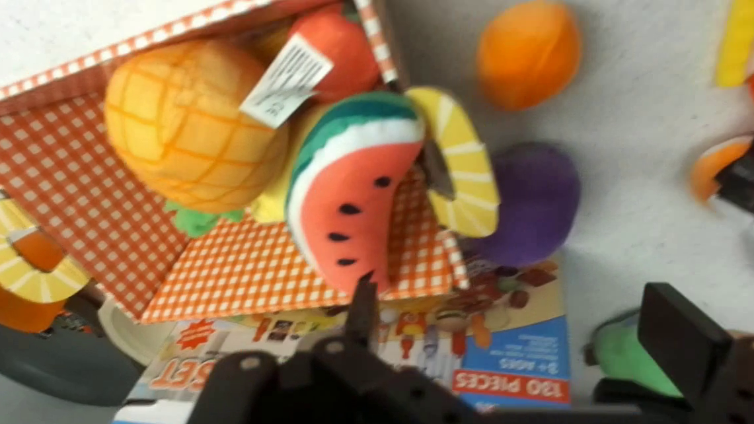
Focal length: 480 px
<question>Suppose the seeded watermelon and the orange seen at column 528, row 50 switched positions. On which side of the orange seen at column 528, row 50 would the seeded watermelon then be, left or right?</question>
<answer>right</answer>
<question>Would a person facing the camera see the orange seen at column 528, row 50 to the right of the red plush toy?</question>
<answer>no</answer>
